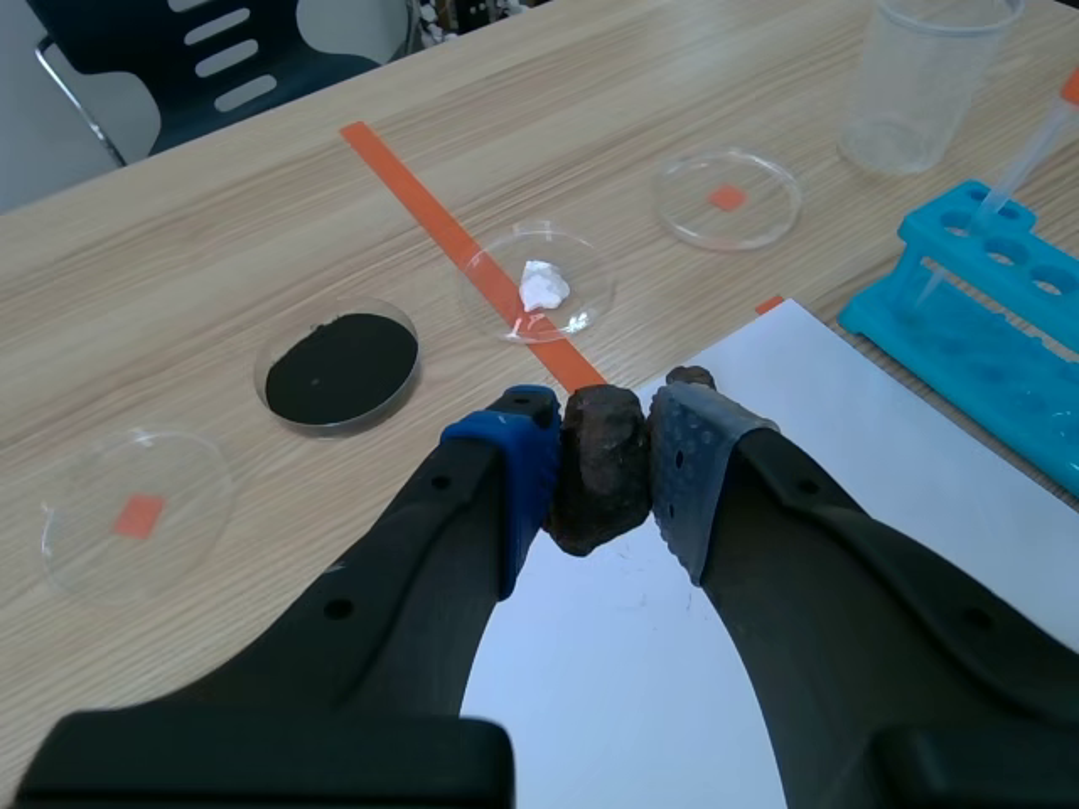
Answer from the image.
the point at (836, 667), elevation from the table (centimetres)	18.3
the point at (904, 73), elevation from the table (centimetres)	6.5
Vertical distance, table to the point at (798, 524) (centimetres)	18.7
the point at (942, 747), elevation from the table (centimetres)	21.3
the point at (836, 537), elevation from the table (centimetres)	19.2
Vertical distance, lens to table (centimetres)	27.6
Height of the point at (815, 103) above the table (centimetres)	0.0
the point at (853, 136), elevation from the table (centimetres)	1.5
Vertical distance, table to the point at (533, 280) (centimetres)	1.5
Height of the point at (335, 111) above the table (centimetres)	0.0
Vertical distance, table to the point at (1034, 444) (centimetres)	1.5
